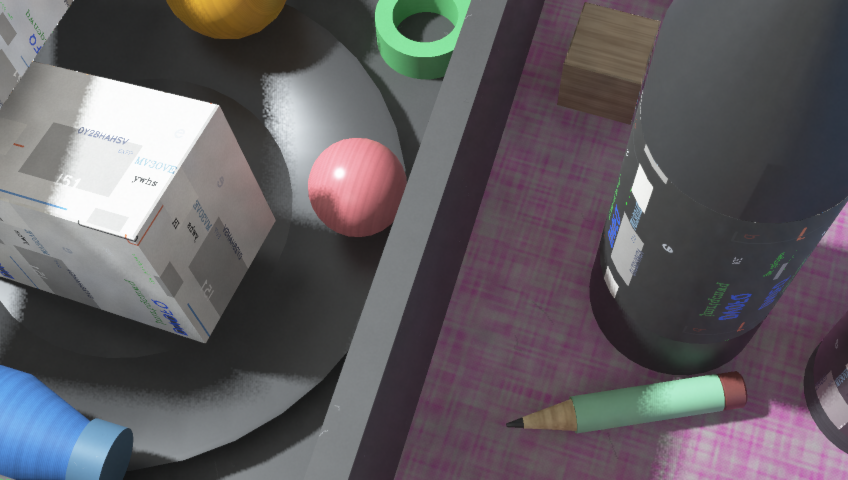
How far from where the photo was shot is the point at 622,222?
0.42 m

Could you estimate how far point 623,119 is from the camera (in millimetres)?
538

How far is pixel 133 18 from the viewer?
0.56 meters

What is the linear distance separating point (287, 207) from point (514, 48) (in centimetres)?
12.6

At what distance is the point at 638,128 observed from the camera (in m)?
0.37

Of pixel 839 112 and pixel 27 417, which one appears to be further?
pixel 27 417

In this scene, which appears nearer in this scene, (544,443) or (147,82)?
(544,443)

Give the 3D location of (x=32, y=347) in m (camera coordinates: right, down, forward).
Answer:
(-0.170, 0.047, 0.490)

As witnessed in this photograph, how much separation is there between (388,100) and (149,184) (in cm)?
16.7

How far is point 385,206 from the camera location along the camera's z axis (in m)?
0.47

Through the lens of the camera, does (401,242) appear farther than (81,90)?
No

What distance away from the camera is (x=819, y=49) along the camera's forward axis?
0.29 meters

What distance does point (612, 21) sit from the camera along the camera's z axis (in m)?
0.52

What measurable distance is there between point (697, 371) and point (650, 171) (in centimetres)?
14.7

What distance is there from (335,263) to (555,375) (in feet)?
0.35

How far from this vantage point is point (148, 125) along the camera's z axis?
426mm

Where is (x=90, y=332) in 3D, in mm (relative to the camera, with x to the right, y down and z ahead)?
(-146, 41, 494)

